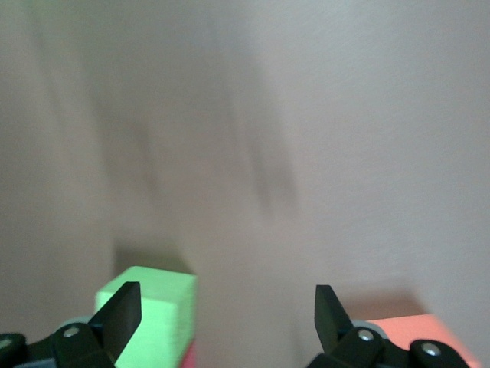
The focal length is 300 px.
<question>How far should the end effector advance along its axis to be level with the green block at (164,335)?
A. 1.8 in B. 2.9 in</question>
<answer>A</answer>
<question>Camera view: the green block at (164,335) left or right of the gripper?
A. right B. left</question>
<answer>B</answer>
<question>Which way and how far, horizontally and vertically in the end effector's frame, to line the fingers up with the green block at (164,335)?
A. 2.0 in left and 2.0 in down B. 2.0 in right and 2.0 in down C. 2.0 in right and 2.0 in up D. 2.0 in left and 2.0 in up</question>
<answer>A</answer>
